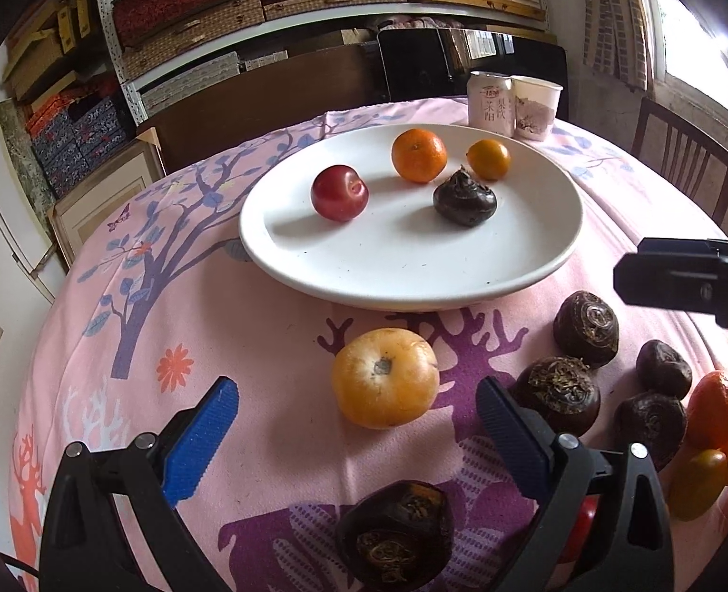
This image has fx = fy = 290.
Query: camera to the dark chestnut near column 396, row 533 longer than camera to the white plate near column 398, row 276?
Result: no
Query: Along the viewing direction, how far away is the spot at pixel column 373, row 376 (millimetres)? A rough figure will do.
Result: 103 mm
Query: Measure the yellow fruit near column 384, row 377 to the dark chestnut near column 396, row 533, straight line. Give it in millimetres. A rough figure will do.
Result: 57 mm
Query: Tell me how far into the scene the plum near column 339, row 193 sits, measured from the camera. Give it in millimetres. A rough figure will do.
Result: 187 mm
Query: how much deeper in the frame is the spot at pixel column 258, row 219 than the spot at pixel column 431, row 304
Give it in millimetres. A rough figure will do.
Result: 80 mm
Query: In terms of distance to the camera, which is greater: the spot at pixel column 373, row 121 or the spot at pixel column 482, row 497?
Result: the spot at pixel column 373, row 121
